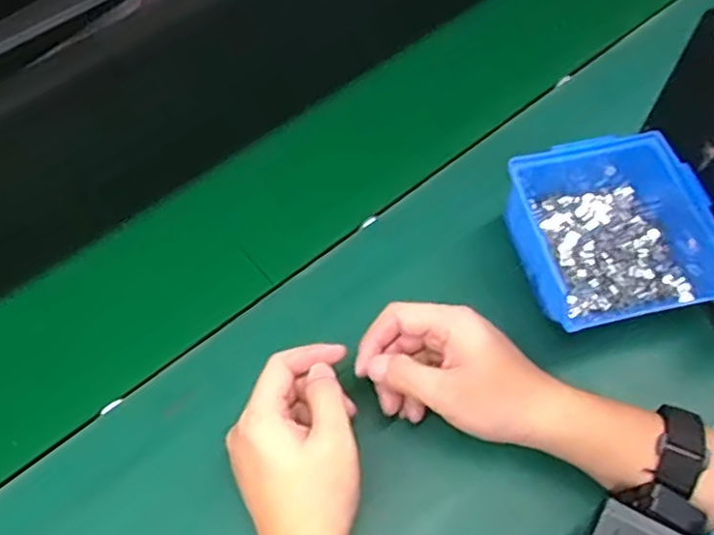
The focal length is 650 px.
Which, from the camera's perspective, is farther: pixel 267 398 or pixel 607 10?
pixel 607 10

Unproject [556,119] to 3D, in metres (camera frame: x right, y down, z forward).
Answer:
(0.187, -0.139, 0.616)

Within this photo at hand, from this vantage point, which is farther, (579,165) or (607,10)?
(607,10)

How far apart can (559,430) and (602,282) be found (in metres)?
0.141

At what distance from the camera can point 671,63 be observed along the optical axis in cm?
50.3

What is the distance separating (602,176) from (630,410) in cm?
21.6

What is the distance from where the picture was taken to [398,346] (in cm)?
42.4

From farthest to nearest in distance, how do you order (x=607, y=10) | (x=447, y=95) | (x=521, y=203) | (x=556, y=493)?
(x=447, y=95)
(x=607, y=10)
(x=521, y=203)
(x=556, y=493)

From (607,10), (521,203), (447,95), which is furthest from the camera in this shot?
(447,95)

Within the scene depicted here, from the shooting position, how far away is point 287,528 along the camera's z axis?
0.354 metres

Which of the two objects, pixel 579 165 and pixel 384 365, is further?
pixel 579 165

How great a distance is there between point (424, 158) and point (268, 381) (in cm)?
85.9

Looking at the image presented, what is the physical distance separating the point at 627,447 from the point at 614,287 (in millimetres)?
137

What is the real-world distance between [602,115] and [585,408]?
0.305 meters

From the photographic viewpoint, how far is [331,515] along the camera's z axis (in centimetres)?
36.0

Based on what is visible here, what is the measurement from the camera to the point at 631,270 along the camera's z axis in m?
0.485

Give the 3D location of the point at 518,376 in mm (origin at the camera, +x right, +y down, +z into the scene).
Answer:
(97, 66, 392)

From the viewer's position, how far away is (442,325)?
40.0 centimetres

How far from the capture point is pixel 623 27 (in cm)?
99.3

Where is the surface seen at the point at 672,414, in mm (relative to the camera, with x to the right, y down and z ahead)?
(191, 89, 393)

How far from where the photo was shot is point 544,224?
52.0cm

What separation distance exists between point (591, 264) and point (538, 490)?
173 millimetres

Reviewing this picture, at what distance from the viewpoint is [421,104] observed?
1.156 metres
